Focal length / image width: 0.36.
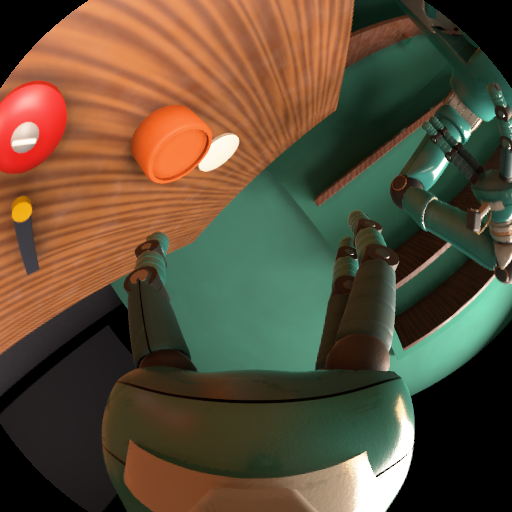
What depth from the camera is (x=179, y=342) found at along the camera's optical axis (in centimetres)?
5.6

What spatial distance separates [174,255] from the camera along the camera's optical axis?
126.3 centimetres

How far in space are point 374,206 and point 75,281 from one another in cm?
112.0

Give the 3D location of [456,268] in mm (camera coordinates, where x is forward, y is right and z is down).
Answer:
(621, 1187, 74)

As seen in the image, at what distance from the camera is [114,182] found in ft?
0.683

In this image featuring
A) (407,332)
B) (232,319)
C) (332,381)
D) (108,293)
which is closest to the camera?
(332,381)

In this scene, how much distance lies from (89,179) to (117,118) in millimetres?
93

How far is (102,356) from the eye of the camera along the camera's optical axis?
10.594 ft

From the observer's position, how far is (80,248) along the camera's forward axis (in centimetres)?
24.0

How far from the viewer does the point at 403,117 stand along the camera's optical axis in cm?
50.7

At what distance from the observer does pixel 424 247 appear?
556 mm

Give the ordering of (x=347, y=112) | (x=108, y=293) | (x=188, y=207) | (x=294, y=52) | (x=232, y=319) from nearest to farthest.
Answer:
(x=294, y=52) → (x=188, y=207) → (x=347, y=112) → (x=232, y=319) → (x=108, y=293)

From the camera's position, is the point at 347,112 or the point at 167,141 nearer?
the point at 167,141

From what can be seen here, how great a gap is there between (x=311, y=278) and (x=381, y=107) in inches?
39.75

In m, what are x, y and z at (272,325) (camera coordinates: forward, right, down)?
(1.197, 0.113, 0.475)

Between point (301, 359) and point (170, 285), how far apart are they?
1.195 m

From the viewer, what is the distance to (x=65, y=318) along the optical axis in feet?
5.016

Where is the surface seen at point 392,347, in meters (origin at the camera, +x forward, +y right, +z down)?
(0.904, 0.930, 0.623)

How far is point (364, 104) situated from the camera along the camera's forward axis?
1.832ft

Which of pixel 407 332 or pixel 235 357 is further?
pixel 235 357

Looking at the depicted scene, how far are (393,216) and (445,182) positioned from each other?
1.327 feet

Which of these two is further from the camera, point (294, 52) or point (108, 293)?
point (108, 293)

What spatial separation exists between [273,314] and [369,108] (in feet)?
4.314
